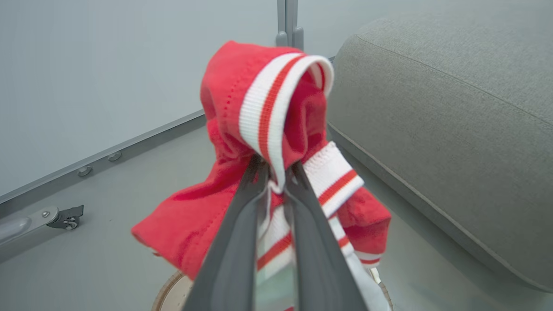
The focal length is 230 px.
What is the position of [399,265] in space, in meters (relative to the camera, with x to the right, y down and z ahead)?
(0.248, 0.223, 0.477)

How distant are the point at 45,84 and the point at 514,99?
2.655 feet

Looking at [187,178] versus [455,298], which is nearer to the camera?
[455,298]

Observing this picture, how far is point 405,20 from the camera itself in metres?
0.43

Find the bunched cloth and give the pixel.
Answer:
(230,84)

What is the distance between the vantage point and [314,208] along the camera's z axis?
76 millimetres

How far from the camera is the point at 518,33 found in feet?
1.17

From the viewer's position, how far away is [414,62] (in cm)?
37.8

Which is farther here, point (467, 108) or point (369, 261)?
point (467, 108)

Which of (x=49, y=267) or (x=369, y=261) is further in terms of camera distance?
(x=49, y=267)

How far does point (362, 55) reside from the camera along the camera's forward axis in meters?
0.44

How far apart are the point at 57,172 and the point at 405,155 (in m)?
0.81

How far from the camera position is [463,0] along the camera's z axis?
0.48 meters

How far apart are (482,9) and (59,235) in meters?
1.06

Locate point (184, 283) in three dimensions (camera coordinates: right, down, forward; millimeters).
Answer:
(-136, 190, 342)

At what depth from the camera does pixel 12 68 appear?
0.38m

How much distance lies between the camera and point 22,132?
456 mm

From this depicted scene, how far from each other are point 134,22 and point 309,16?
0.52 meters
